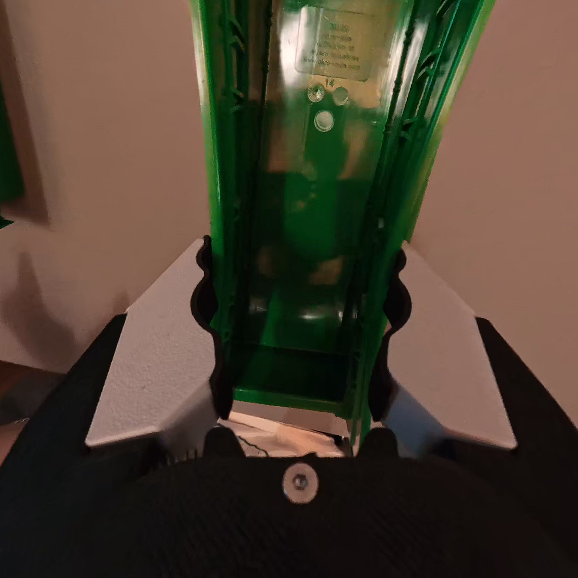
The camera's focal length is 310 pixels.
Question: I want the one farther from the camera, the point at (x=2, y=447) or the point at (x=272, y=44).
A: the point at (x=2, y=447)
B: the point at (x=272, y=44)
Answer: A

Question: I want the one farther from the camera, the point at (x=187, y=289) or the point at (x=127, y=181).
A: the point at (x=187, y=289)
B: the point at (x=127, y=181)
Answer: B

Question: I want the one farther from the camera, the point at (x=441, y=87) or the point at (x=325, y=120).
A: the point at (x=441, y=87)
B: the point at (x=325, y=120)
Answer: B

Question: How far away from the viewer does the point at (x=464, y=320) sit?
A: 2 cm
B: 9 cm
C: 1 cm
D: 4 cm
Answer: B

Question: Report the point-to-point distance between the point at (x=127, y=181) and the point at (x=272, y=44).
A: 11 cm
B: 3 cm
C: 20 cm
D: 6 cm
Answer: C

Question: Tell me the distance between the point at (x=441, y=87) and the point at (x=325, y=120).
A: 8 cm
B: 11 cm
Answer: A

